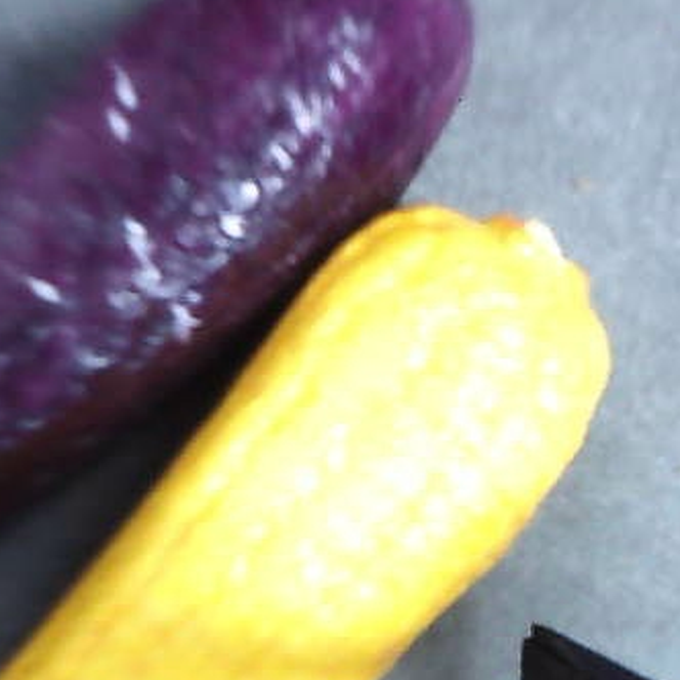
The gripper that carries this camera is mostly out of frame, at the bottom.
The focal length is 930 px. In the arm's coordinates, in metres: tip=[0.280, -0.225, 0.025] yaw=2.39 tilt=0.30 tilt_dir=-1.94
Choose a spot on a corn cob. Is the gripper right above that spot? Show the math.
Corn cob: at (279, 619)
Going straight down, the gripper lands at: (211, 662)
Gap right in the picture: about 0.011 m
Gap up in the picture: about 0.012 m
Picture right, in the arm's axes = (cos(yaw), sin(yaw)) = (cos(2.39), sin(2.39)) = (-0.731, 0.683)
Picture up, in the arm's axes = (-sin(yaw), cos(yaw)) = (-0.683, -0.731)
Move = gap right * picture right + gap up * picture up = 0.011 * (-0.731, 0.683) + 0.012 * (-0.683, -0.731) = (-0.016, -0.001) m
Target = tip + move = (0.280, -0.225) + (-0.016, -0.001) = (0.264, -0.226) m
Length of the move = sqrt((-0.016)^2 + (-0.001)^2) = 0.016 m
Lined up (within 0.02 m)? 0.016 < 0.02, so yes
